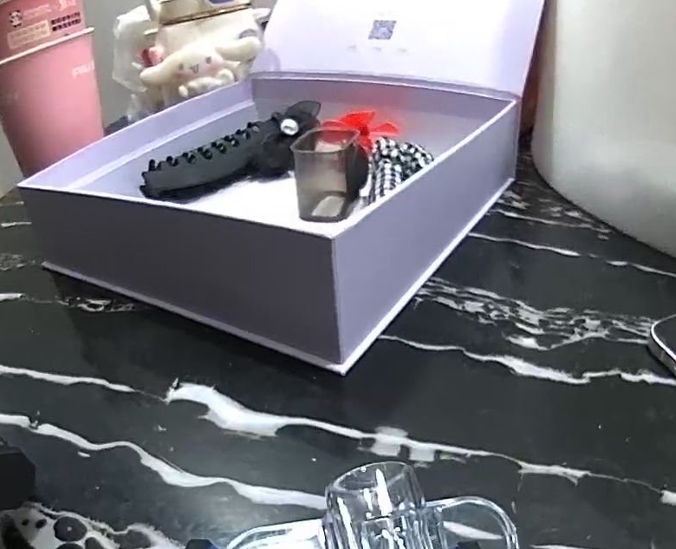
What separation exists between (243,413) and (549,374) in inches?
4.68

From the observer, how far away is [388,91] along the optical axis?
0.372 meters

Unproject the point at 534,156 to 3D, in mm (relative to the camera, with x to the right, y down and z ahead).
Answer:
(141, -93, 371)

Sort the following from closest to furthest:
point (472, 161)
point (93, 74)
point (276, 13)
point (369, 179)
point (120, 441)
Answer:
point (120, 441) < point (472, 161) < point (369, 179) < point (93, 74) < point (276, 13)

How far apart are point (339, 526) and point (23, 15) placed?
340 millimetres

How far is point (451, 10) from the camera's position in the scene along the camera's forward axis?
35.4cm

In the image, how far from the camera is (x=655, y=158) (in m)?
0.262

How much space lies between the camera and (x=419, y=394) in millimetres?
191

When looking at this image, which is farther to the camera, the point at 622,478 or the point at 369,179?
the point at 369,179

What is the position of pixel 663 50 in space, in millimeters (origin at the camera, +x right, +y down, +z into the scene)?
(172, -135, 236)

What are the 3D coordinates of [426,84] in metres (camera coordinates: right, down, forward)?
(0.060, -0.136, 0.356)

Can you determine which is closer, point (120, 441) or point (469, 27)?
point (120, 441)

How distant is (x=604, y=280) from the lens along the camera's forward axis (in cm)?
25.0

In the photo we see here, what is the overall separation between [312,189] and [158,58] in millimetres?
233

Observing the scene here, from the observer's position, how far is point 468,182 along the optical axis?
27.0cm

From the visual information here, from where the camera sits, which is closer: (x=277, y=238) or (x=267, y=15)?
(x=277, y=238)

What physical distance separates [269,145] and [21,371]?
21.0cm

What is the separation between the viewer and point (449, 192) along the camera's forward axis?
25.2 cm

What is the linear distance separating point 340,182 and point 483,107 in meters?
0.124

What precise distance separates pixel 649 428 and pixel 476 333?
0.082 metres

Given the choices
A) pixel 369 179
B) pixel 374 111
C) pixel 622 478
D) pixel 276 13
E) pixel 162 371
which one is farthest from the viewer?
pixel 276 13

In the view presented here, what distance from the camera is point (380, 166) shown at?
0.308 meters

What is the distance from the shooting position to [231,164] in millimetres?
355
